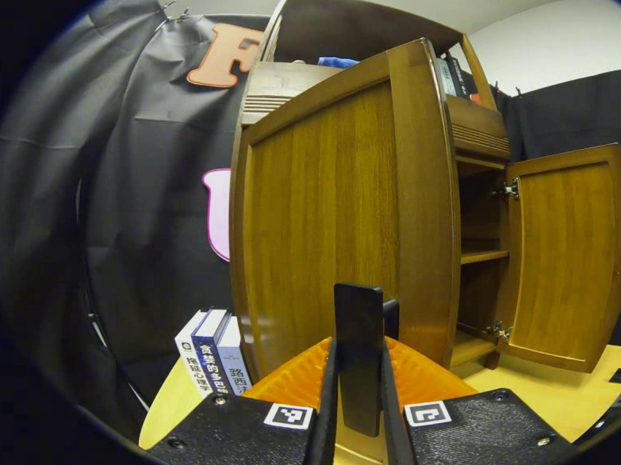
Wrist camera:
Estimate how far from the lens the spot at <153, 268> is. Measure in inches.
About 22.2 inches.
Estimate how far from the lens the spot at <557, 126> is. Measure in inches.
About 30.0 inches.
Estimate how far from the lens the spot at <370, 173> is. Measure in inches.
About 6.8 inches.
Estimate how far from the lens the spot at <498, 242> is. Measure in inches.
About 18.3 inches.
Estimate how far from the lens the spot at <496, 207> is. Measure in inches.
About 18.4 inches.
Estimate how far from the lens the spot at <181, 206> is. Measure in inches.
About 23.8 inches.
